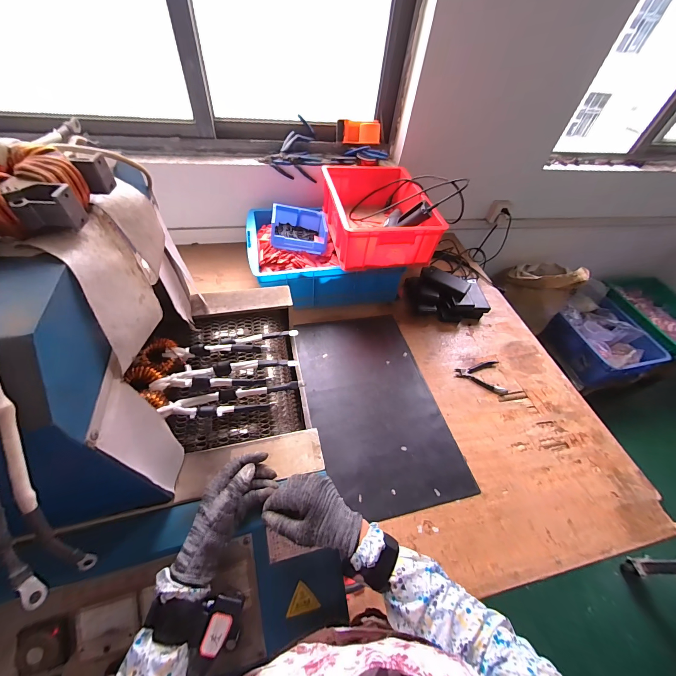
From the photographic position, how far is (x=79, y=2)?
827mm

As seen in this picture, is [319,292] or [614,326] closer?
[319,292]

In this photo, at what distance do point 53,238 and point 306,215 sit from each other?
81.5 cm

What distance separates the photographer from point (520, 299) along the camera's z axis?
1453 millimetres

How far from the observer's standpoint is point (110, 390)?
0.294m

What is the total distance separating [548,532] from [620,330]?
144.6cm

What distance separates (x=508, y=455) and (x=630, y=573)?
95.5 cm

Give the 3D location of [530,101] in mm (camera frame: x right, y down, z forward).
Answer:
(813, -998, 1230)

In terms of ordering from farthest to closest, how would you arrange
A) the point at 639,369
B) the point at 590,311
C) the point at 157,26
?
the point at 590,311, the point at 639,369, the point at 157,26

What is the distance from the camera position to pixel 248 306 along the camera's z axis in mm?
657

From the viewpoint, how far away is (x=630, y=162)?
1.302 metres

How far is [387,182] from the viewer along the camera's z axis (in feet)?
3.417

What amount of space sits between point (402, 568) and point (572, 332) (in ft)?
5.411

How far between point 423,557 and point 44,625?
18.07 inches

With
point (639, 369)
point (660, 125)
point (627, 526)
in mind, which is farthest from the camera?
point (639, 369)

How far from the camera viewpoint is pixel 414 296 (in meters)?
0.991

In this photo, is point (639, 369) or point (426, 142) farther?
point (639, 369)

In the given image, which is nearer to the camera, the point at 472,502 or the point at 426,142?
the point at 472,502

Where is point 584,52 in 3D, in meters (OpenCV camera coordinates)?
(0.849, -0.985, 1.004)

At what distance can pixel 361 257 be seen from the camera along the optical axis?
839mm

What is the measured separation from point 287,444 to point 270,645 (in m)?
0.250

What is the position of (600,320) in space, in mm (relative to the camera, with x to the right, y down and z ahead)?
(1473, -99, 1633)

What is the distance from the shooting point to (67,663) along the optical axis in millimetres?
344
